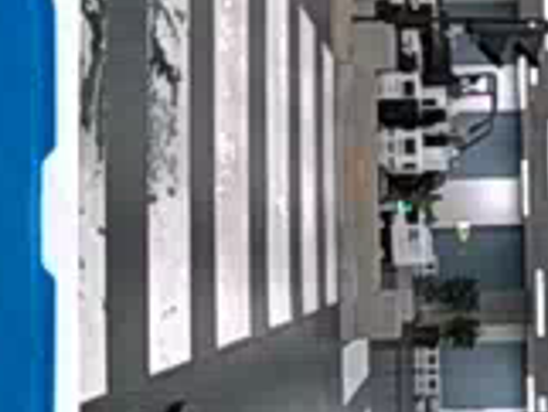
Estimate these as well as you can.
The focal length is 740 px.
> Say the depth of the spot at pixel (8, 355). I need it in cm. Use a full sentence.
Along the camera's viewing axis, the spot at pixel (8, 355) is 52.2 centimetres out.
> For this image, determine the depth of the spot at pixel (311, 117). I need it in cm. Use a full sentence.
Relative to the camera, the spot at pixel (311, 117) sits at a depth of 561.5 centimetres.
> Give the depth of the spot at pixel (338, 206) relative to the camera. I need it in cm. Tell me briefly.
The depth of the spot at pixel (338, 206) is 656.3 centimetres.
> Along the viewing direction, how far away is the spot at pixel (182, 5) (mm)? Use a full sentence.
From where the picture was taken, the spot at pixel (182, 5) is about 3169 millimetres away.
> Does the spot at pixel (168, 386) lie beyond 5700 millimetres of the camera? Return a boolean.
False
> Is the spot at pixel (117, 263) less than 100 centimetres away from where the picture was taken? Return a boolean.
False
